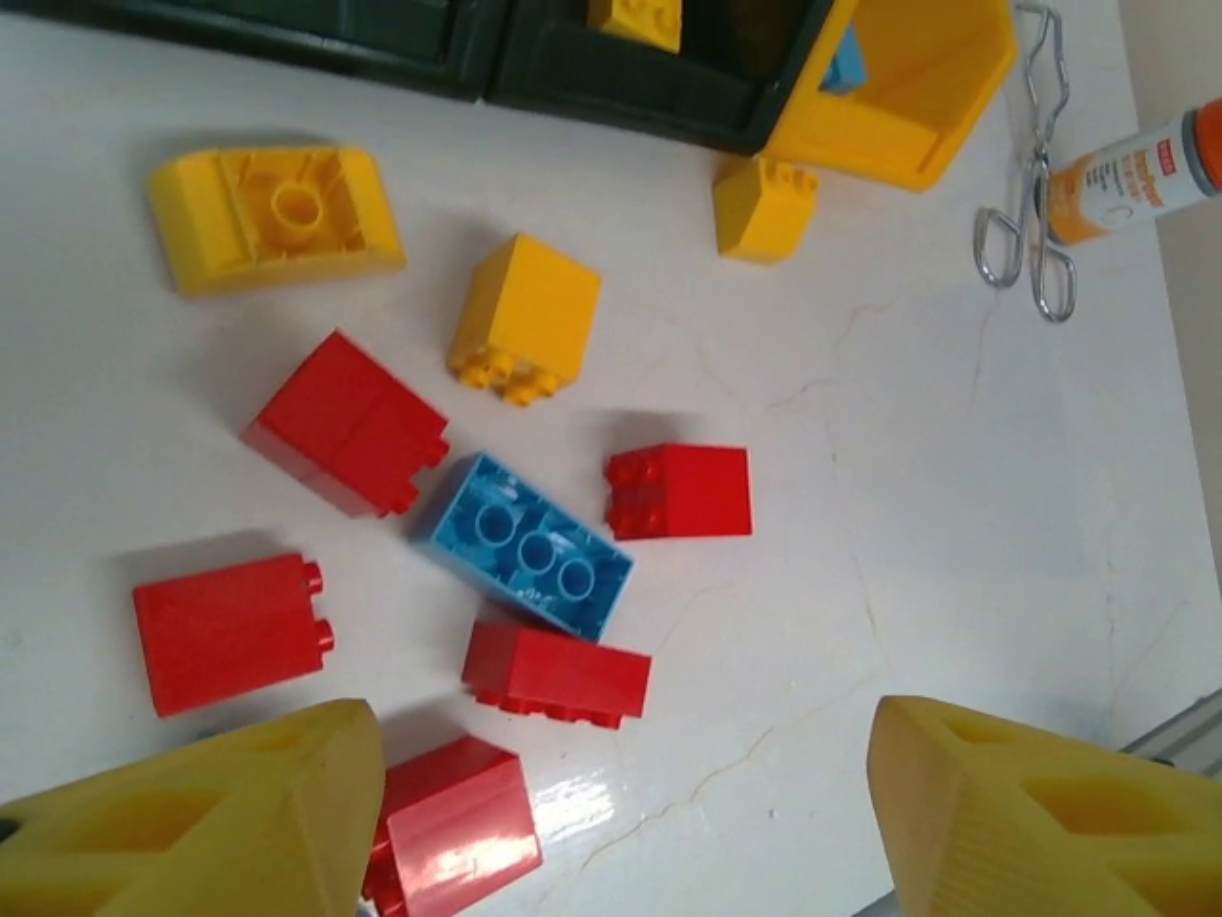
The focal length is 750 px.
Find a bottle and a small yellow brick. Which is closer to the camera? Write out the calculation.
Bottle: pixel (1148, 176), depth ≈ 43.8 cm
Small yellow brick: pixel (766, 195), depth ≈ 30.0 cm
Compare the depths: 30.0 < 43.8
Closer to the camera: small yellow brick
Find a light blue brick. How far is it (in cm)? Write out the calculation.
Position in the image: (489, 526)
Endpoints: (442, 491), (610, 614)
Size in pixels = √((610 - 442)² + (614 - 491)²) = 208 px
Physical size ≈ 6.6 cm
Distance from the camera = focal length · physical size / size in pixels = 750 · 6.6 / 208 = 23.8 cm
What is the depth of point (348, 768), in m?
0.085
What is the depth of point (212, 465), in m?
0.200
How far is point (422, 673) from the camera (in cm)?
22.5
